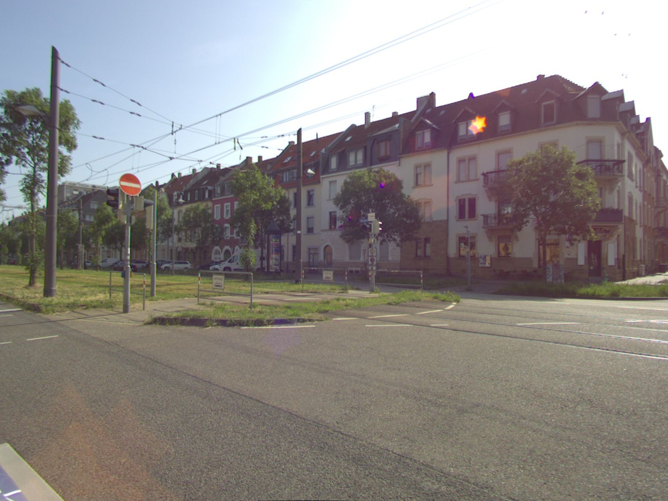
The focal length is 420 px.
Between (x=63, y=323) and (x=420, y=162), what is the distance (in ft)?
119

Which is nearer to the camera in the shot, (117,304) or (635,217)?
(117,304)

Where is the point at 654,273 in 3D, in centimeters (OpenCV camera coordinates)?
(3506, 249, 4796)

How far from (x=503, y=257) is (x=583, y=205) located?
1314cm

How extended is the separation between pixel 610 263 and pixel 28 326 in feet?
118

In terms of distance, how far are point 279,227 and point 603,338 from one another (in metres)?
37.0

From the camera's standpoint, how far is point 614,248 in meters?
32.3

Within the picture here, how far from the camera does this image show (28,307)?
37.2 ft

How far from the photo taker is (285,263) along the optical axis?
53.5 m

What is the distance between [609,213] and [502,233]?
7.36 meters

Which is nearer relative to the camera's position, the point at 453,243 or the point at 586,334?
the point at 586,334

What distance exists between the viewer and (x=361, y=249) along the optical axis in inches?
1791

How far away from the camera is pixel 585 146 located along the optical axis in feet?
106

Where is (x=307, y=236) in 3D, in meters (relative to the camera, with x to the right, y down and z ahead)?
(-3.23, -1.64, 51.04)

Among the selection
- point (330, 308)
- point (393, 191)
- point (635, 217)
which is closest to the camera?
point (330, 308)

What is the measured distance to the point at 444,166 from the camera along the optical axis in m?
39.1

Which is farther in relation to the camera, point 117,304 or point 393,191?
point 393,191

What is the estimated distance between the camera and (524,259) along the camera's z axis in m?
34.5

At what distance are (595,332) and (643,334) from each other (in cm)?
71

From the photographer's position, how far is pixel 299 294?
15825mm

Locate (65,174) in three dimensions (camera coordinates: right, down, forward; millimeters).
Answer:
(-12113, -3343, 18085)

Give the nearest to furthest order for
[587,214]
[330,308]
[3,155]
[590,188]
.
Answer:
[330,308]
[3,155]
[590,188]
[587,214]

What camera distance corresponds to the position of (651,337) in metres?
7.62
